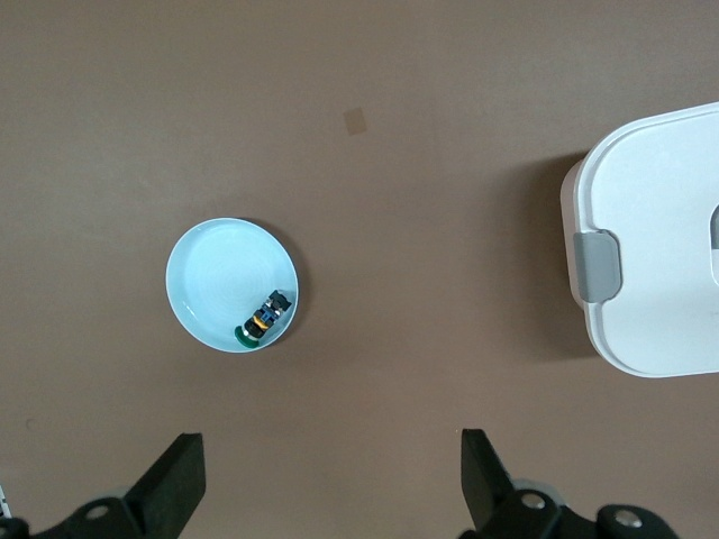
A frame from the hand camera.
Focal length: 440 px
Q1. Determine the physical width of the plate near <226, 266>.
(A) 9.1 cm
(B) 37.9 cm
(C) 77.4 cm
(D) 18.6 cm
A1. (D)

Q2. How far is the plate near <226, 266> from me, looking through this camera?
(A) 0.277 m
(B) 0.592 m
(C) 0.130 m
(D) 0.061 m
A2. (B)

